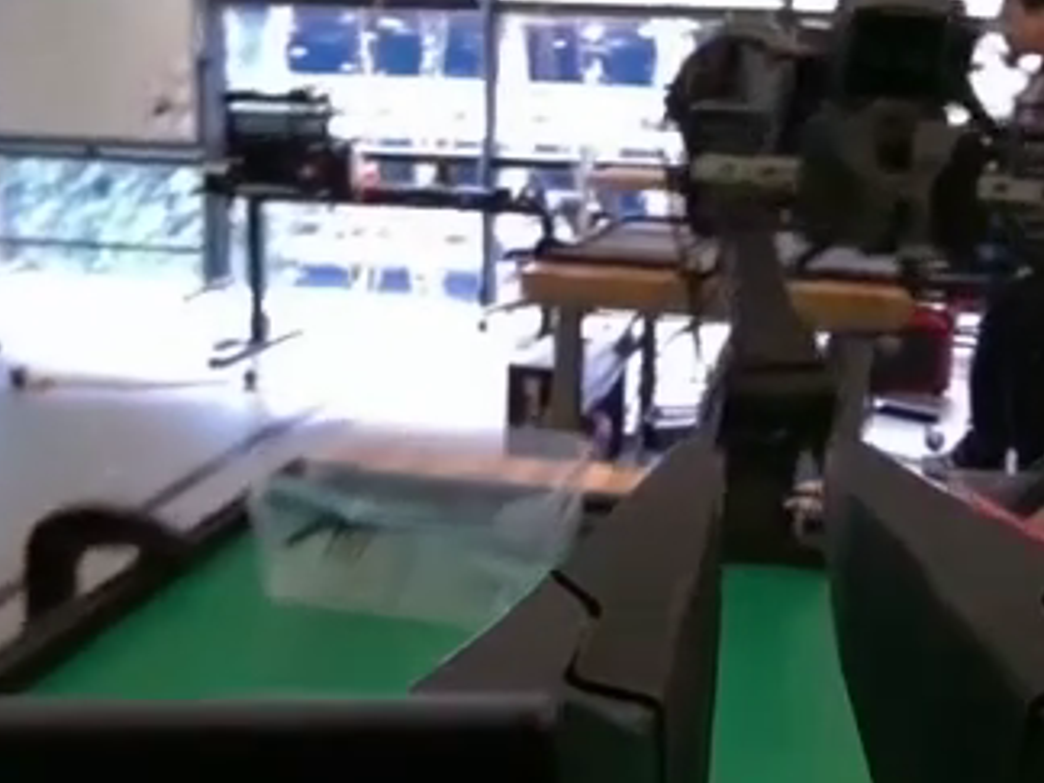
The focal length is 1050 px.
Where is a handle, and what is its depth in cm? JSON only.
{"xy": [88, 526], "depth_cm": 66.7}
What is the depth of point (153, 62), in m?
4.361
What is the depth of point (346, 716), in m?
0.035
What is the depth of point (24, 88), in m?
4.394
